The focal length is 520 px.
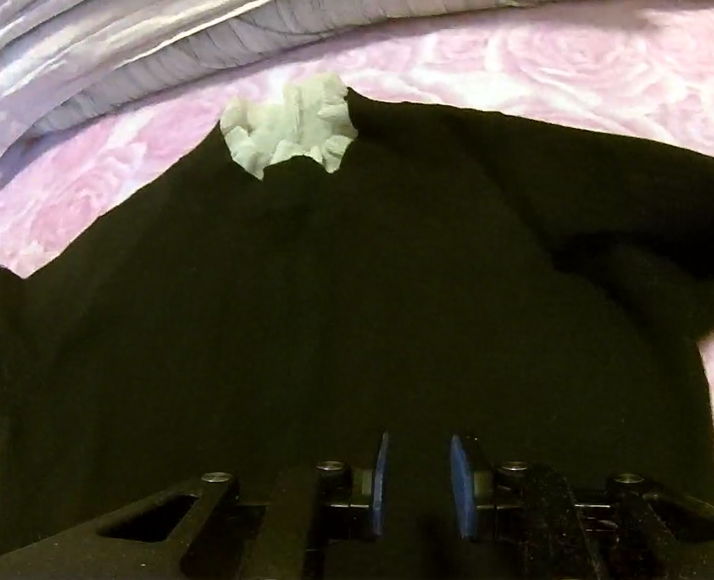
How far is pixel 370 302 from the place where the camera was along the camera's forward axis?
0.859ft

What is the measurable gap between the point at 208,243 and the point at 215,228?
12 millimetres

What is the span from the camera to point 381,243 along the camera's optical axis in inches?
11.05

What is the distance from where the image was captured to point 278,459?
0.227m

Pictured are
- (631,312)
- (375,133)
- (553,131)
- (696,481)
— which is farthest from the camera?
(375,133)

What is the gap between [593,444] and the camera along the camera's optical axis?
192mm

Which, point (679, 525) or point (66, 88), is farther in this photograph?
point (66, 88)

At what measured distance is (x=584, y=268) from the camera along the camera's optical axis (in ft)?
0.794

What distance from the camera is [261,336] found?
0.269 m

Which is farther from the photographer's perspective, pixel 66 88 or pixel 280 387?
pixel 66 88

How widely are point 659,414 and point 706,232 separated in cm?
10.6

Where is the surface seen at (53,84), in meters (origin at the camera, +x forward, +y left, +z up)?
(0.480, 0.350, 0.235)

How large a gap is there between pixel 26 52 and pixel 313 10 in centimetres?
34.1

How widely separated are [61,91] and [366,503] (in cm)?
59.0

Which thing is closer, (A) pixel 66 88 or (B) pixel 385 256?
(B) pixel 385 256

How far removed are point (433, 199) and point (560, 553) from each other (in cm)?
24.2

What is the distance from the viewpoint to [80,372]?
0.294 meters

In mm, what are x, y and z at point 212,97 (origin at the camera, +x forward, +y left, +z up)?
(467, 145, 188)

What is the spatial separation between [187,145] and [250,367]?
0.257 meters

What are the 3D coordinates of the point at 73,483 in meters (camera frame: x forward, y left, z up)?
(0.249, 0.166, -0.106)

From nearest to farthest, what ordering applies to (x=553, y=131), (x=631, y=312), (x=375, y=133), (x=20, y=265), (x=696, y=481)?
(x=696, y=481)
(x=631, y=312)
(x=553, y=131)
(x=375, y=133)
(x=20, y=265)

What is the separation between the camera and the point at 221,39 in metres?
0.464

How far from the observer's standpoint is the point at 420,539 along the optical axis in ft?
0.615
